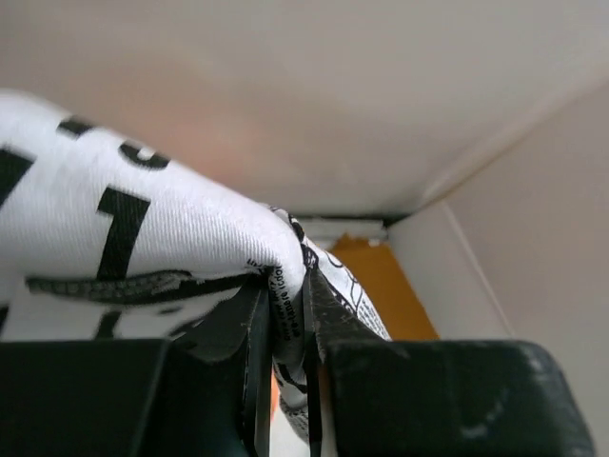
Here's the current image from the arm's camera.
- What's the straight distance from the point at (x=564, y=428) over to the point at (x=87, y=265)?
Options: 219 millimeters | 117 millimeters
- 117 millimeters
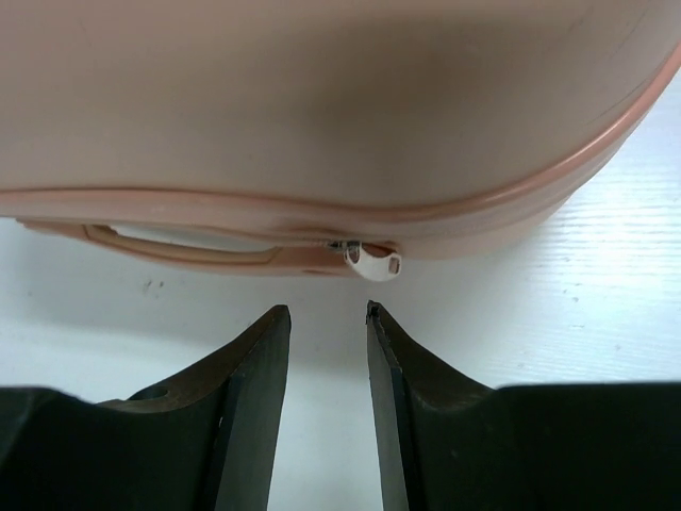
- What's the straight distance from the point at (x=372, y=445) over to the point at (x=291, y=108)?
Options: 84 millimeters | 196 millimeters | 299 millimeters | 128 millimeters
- 196 millimeters
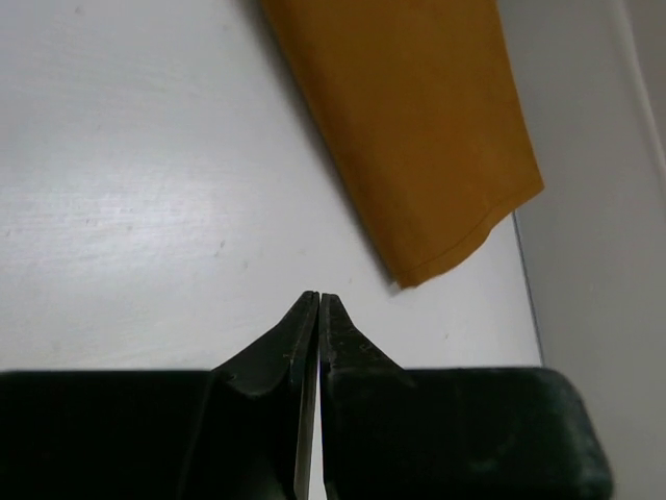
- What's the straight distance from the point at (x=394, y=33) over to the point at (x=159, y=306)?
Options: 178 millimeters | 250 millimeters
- 250 millimeters
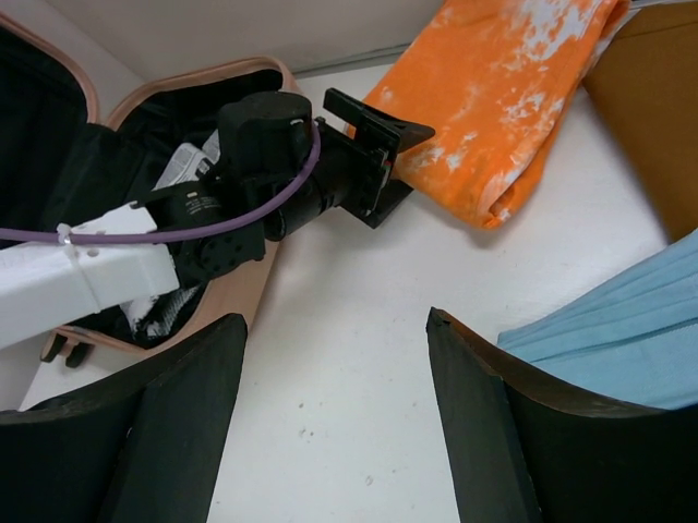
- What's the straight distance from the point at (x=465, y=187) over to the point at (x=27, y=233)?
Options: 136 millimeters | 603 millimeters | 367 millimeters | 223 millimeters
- 367 millimeters
